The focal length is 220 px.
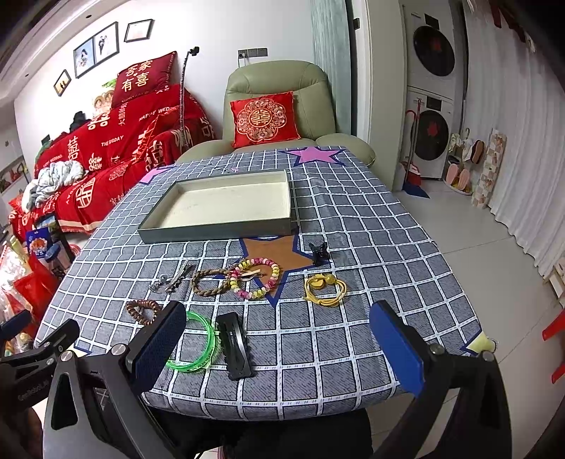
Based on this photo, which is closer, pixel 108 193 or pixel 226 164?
pixel 226 164

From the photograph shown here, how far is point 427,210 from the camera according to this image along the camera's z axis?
1.365 meters

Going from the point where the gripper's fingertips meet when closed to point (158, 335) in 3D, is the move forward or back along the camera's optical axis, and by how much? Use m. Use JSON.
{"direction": "back", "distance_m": 0.054}

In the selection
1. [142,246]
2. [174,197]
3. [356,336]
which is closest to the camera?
[356,336]

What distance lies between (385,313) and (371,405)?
0.546 feet

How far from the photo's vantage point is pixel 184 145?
1149mm

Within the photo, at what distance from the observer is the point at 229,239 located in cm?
36.1

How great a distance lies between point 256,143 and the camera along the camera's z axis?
1176 mm

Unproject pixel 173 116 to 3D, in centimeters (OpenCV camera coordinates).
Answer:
(-66.2, -80.0, 111.3)

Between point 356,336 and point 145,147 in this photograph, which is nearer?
point 356,336

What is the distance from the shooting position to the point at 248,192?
48.0 centimetres

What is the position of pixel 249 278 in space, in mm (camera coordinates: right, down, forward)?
(-37, 51, 295)

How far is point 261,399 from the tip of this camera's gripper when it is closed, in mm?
125

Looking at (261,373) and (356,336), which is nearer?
(261,373)

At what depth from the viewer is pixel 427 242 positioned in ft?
1.039

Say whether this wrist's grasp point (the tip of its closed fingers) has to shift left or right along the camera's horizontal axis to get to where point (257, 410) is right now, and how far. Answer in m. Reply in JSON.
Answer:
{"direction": "left", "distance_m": 0.020}

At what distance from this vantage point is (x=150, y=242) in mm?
368

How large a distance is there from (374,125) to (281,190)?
1.121 meters

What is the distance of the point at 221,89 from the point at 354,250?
75.49 inches

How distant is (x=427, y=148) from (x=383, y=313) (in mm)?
2073

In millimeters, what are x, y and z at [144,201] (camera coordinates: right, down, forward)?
(-368, -111, 520)

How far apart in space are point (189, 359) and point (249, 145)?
120.9 centimetres

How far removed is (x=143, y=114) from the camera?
134.7cm

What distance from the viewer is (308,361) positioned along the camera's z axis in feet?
0.661

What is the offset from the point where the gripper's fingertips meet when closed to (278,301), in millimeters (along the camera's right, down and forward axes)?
(1, 39, 135)

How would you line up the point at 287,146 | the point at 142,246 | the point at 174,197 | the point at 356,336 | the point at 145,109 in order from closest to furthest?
1. the point at 356,336
2. the point at 142,246
3. the point at 174,197
4. the point at 287,146
5. the point at 145,109

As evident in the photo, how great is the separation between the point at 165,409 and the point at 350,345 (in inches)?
8.86
